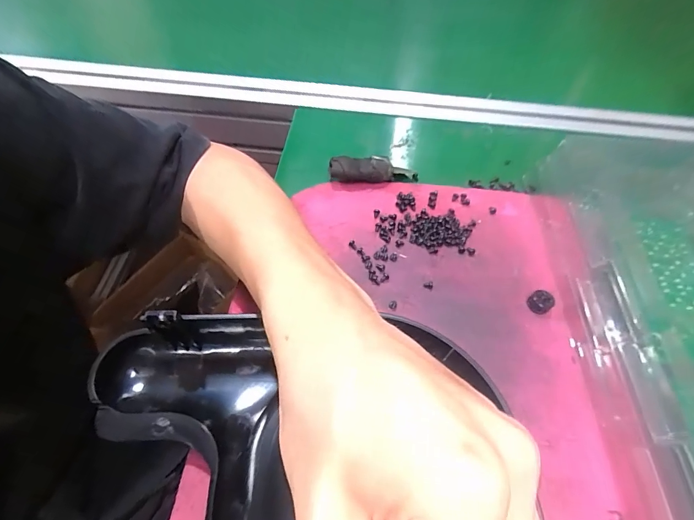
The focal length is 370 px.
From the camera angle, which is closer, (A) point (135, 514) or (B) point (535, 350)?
(B) point (535, 350)

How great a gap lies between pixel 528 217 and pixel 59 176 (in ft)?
1.048

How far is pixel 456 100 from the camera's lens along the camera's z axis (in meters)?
0.393

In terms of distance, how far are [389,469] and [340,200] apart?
22.5cm

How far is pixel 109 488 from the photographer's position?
305 millimetres

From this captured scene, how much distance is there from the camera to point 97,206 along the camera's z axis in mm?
237

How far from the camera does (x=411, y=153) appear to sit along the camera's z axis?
13.70 inches

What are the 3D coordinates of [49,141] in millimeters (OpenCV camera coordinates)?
(-169, -67, 213)

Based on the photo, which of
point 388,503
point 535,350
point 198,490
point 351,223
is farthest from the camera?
point 351,223

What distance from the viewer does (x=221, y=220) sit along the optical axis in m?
0.216

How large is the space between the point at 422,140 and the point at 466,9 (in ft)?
1.494

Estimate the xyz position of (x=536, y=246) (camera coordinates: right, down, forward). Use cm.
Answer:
(14.1, -1.0, 27.8)

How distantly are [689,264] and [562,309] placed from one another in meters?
0.086

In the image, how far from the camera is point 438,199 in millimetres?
297

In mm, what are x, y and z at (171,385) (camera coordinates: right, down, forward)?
(-98, 70, 207)

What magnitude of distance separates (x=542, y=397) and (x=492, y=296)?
0.228ft

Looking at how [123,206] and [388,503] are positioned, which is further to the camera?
[123,206]

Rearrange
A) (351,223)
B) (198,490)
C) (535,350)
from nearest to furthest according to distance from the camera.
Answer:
(198,490)
(535,350)
(351,223)

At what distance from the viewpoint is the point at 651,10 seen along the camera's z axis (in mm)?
861

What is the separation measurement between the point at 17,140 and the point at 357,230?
20.6 centimetres

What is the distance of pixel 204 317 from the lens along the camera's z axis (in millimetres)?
195

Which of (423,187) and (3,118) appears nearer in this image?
(3,118)

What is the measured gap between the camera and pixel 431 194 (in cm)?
30.0
